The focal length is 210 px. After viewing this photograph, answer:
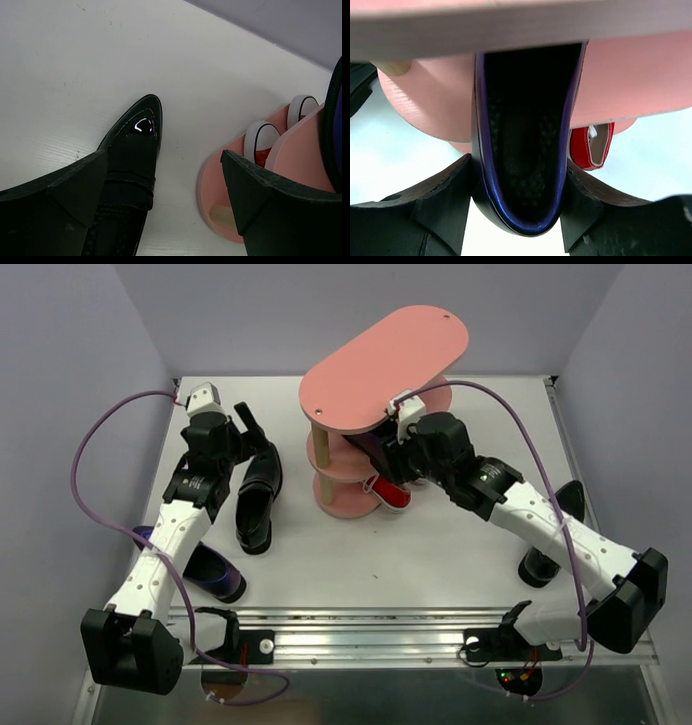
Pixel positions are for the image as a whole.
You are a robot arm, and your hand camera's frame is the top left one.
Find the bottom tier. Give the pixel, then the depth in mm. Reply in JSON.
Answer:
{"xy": [213, 181], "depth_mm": 374}

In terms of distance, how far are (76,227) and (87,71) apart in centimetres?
32.3

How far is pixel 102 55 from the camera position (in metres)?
0.382

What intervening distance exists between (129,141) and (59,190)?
224 mm

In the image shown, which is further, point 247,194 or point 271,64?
point 271,64

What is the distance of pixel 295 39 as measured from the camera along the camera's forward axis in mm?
530

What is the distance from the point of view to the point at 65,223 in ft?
0.301

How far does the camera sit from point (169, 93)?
16.14 inches

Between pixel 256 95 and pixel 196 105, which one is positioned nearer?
pixel 196 105

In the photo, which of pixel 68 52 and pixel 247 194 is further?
pixel 68 52

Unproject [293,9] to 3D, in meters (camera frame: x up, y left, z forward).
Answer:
(0.268, -0.267, 0.455)

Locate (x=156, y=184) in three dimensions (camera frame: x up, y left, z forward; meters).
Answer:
(-0.094, 0.028, 0.365)

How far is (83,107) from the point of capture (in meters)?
0.352

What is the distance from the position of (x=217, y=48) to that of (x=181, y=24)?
97 mm

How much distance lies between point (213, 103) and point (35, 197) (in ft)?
1.306

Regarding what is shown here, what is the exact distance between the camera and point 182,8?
0.467 meters

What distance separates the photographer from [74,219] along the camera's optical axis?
0.100 metres

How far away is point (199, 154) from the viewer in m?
0.403
